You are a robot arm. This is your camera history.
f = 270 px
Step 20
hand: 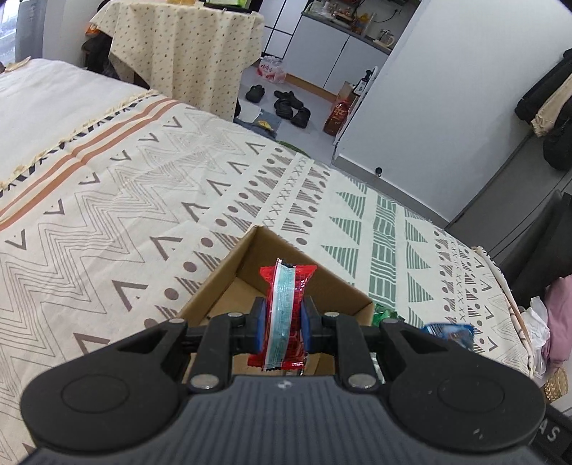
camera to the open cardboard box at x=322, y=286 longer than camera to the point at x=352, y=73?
nope
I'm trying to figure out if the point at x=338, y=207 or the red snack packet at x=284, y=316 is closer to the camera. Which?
the red snack packet at x=284, y=316
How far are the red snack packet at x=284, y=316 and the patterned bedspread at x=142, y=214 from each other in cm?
approximately 30.7 centimetres
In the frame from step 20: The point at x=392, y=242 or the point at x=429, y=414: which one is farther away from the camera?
the point at x=392, y=242
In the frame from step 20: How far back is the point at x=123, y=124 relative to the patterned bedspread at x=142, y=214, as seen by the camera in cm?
approximately 11.9 centimetres
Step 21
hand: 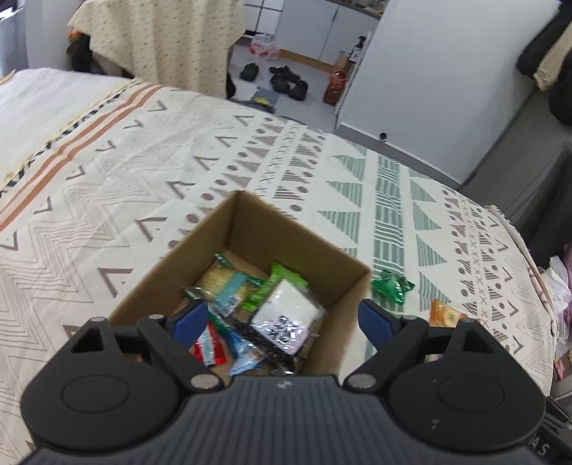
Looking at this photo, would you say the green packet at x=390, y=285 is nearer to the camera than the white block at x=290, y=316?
nope
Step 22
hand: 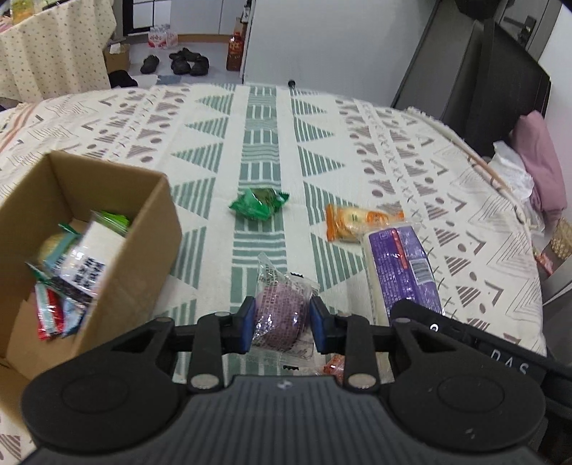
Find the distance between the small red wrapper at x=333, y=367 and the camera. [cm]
approximately 19.1 centimetres
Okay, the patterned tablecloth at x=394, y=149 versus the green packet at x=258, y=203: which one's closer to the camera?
the green packet
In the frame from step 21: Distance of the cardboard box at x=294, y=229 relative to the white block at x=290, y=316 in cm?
approximately 7.9 centimetres
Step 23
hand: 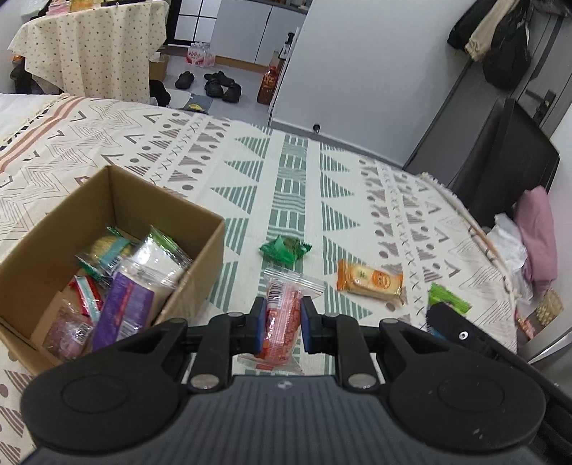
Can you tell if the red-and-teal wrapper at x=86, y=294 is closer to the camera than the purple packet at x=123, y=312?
nope
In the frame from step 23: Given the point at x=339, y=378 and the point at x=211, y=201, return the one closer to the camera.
the point at x=339, y=378
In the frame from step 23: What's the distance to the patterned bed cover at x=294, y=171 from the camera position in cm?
approximately 49.3 centimetres
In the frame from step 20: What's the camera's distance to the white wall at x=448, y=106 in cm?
approximately 115.9 centimetres
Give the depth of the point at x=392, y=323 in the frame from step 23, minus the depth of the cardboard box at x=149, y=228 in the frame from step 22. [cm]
-7.2 centimetres
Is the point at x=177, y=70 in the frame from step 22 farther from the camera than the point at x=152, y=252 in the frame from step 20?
yep
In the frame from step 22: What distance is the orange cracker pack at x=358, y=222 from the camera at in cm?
approximately 29.2 centimetres
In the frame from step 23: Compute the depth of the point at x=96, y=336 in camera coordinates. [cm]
approximately 16.9 centimetres
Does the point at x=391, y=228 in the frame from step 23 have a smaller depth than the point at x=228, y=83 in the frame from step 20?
yep
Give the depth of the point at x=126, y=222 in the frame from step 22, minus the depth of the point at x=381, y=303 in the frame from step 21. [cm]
-12.3 centimetres
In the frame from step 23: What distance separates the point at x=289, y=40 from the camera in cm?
approximately 136.1 centimetres
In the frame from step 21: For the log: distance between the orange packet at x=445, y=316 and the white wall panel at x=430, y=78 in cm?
approximately 135.3 centimetres
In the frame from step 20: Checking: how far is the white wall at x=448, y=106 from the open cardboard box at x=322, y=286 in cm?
approximately 144.2 centimetres
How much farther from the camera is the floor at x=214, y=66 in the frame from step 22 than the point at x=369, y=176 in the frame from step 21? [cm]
108.8 centimetres
